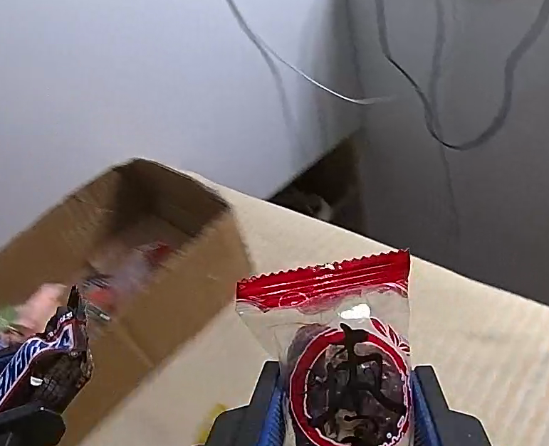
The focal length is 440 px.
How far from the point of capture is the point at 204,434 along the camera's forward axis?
0.749ft

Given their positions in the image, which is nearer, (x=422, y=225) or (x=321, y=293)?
(x=321, y=293)

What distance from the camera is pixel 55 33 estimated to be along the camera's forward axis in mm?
348

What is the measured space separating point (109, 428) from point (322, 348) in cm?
21.1

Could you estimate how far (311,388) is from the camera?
0.322 feet

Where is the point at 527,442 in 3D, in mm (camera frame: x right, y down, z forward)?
(124, 109, 172)

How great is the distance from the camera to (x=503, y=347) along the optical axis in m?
0.218

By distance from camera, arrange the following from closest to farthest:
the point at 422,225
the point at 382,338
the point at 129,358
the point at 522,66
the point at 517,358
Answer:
the point at 382,338, the point at 517,358, the point at 129,358, the point at 522,66, the point at 422,225

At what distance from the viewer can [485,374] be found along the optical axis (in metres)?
0.209

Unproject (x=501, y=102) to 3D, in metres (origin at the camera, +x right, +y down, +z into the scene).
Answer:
(0.286, -0.164, 0.498)

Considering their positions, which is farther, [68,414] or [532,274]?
[532,274]

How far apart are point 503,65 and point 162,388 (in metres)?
0.507

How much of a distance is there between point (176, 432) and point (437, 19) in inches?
21.11

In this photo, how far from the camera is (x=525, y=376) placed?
0.656 feet

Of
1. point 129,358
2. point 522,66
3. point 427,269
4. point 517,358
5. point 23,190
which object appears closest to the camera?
point 517,358

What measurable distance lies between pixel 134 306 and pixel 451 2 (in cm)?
49.3

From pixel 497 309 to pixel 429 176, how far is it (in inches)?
17.91

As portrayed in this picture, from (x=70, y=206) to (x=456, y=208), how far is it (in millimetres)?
553

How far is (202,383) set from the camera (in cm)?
25.6

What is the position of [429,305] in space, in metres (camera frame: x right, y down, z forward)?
(0.095, 0.050, 0.255)

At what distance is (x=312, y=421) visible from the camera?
0.313 feet

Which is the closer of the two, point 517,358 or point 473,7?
point 517,358

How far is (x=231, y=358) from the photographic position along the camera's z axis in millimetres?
265
